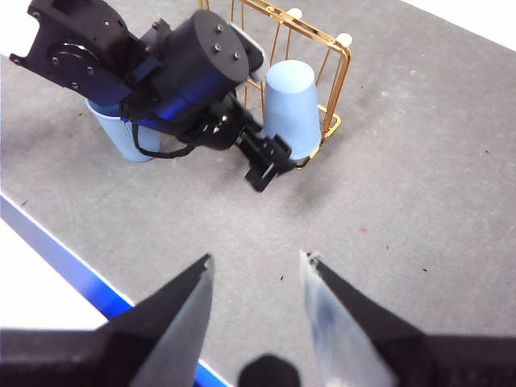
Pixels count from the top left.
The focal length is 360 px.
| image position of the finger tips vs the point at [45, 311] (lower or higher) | higher |
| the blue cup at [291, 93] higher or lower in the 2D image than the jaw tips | higher |
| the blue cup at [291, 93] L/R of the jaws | right |
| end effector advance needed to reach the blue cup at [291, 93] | 30.4 cm |
